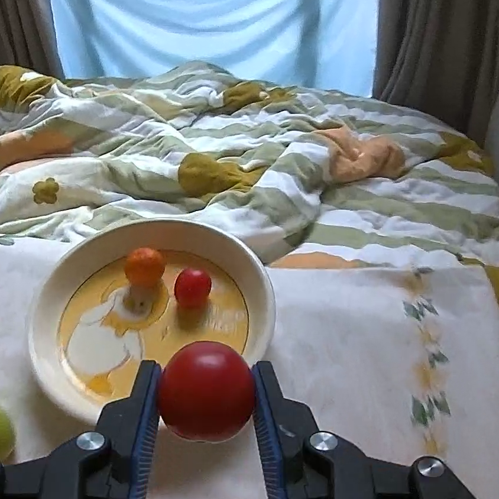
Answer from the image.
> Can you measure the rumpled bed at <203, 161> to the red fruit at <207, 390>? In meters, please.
0.660 m
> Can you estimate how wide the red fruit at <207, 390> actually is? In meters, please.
0.028 m
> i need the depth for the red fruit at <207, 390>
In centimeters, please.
9.9 cm
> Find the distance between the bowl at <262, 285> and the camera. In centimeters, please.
28.2 cm
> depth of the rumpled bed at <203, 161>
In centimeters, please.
70.1 cm
